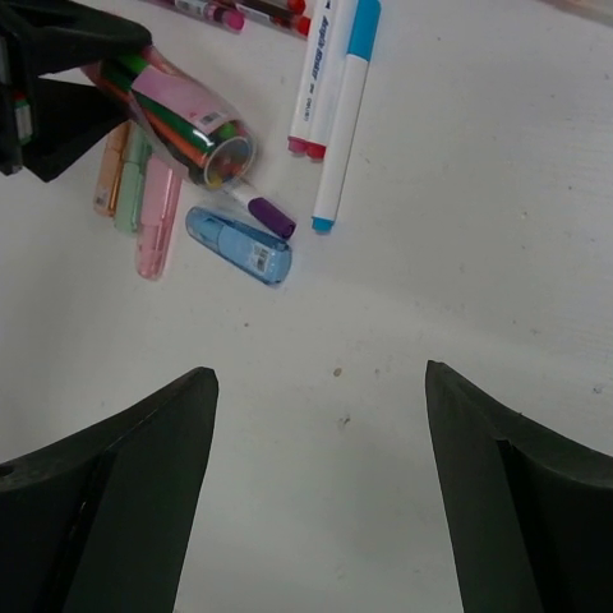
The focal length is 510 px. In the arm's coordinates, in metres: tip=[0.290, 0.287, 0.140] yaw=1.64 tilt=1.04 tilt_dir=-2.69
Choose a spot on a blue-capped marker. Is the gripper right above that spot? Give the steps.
Blue-capped marker: pixel (354, 82)
Going straight down, the gripper lands at: (453, 359)
Gap right in the picture ~ -0.044 m
Gap up in the picture ~ 0.144 m
Picture right, in the arm's axes = (cos(yaw), sin(yaw)) = (cos(1.64), sin(1.64)) = (-0.069, 0.998)
Picture up, in the arm's axes = (-sin(yaw), cos(yaw)) = (-0.998, -0.069)
Move = gap right * picture right + gap up * picture up = -0.044 * (-0.069, 0.998) + 0.144 * (-0.998, -0.069) = (-0.141, -0.054) m
New position = tip + move = (0.290, 0.287) + (-0.141, -0.054) = (0.149, 0.233) m
Length of the move = sqrt((-0.141)**2 + (-0.054)**2) = 0.151 m
Lined up (within 0.02 m)? 0.151 >= 0.02, so no
